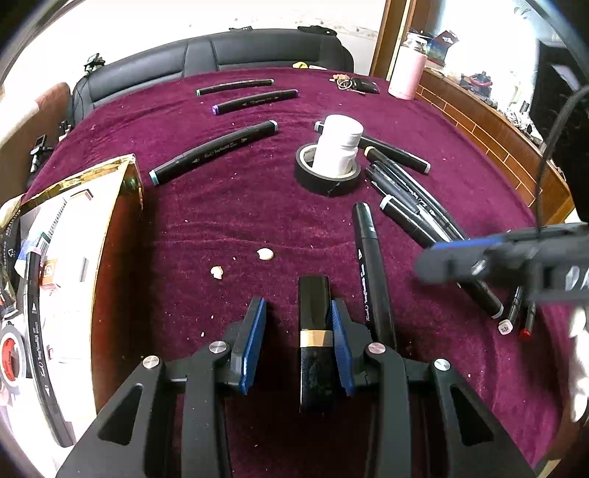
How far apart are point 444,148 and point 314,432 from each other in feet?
1.334

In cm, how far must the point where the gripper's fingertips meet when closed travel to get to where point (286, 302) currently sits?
0.6

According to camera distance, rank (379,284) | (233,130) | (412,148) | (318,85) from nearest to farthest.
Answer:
(379,284), (233,130), (412,148), (318,85)

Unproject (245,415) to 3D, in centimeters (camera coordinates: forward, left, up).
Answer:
(9.2, 2.6, -8.7)

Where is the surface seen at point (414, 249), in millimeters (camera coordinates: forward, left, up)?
(164, -96, 0)

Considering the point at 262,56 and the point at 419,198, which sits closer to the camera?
the point at 419,198

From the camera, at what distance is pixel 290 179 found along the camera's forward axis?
0.191 m

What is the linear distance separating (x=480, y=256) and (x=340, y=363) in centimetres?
8.0

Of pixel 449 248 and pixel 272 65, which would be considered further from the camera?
pixel 272 65

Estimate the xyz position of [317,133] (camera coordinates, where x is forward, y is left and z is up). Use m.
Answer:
(0.245, -0.027, 0.138)

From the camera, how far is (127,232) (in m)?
0.131

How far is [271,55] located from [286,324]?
143.7cm

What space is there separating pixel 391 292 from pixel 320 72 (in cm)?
56.1

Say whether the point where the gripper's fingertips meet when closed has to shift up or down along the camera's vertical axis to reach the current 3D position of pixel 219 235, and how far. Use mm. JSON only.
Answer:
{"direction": "up", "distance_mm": 44}

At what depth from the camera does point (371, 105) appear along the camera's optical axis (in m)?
0.338

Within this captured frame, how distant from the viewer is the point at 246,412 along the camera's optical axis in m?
0.093

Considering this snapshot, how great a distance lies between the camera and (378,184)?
195 mm

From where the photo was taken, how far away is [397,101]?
38.7 cm

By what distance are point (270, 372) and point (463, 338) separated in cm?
13.8

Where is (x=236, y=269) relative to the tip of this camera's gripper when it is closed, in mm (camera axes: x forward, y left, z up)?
(8, 37, 22)

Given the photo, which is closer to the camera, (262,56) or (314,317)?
(314,317)

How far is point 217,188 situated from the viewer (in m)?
0.177

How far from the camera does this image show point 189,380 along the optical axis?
0.057 meters

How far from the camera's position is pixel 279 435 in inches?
3.45

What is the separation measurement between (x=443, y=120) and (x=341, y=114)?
0.938 feet

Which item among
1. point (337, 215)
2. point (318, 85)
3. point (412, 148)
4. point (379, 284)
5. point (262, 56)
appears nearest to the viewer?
point (379, 284)

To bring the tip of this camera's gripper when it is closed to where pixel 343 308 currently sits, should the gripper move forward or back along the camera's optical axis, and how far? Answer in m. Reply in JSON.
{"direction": "back", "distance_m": 0.025}
